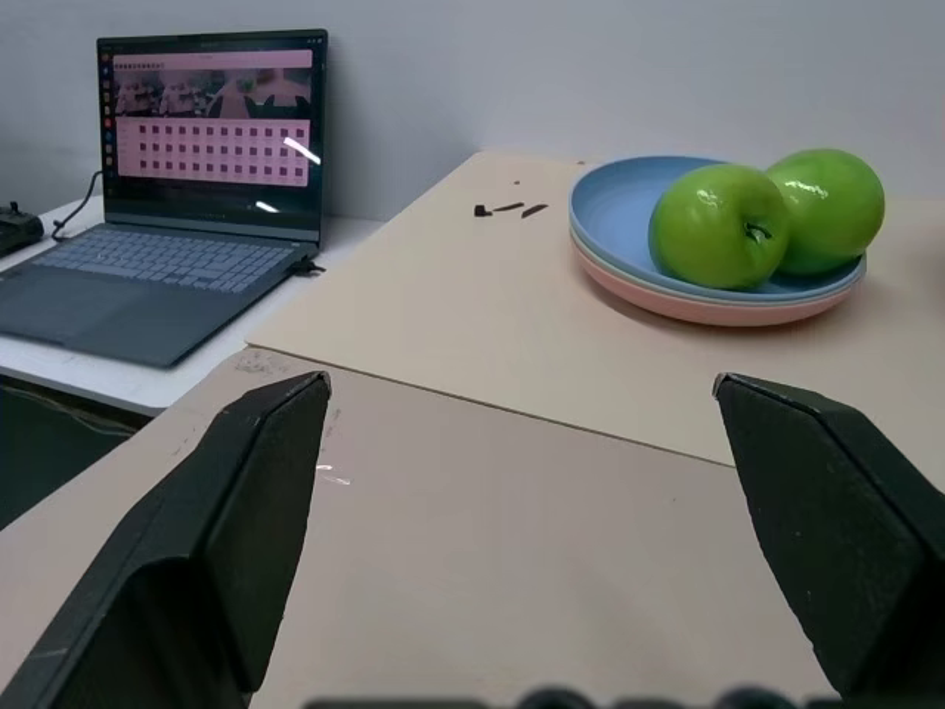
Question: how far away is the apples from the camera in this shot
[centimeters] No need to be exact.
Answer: 31 cm

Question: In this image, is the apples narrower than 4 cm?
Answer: no

